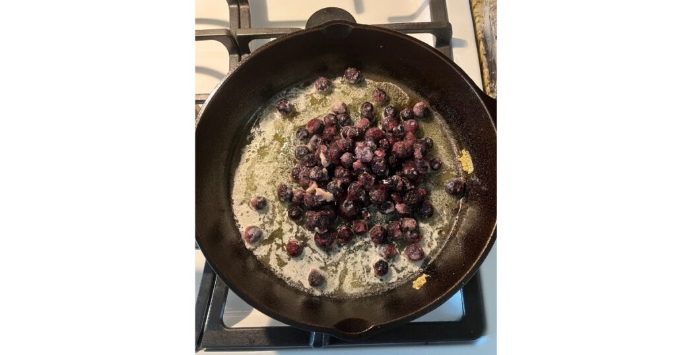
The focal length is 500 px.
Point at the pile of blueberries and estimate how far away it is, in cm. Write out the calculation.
Position in the image: (360, 177)
Edge pixels: (294, 256), (418, 102)
Span in the image = sqrt((418 - 294)^2 + (256 - 102)^2) = 198 px
Actual span ≈ 17.9 cm
Depth = focal length * actual span / span in the image = 500 * 17.9 / 198 = 45.2 cm
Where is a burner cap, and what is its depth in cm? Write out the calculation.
Position in the image: (329, 16)
Edge pixels: (307, 19), (351, 15)
Span in the image = sqrt((351 - 307)^2 + (19 - 15)^2) = 44 px
Actual span ≈ 4.5 cm
Depth = focal length * actual span / span in the image = 500 * 4.5 / 44 = 51.1 cm
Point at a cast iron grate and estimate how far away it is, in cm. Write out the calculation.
Position in the image: (306, 338)
Edge pixels: (197, 324), (484, 326)
Span in the image = sqrt((484 - 197)^2 + (326 - 324)^2) = 287 px
Actual span ≈ 24.7 cm
Depth = focal length * actual span / span in the image = 500 * 24.7 / 287 = 43.0 cm
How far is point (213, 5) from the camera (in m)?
0.56
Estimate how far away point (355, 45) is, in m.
0.49
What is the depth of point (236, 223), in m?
0.47
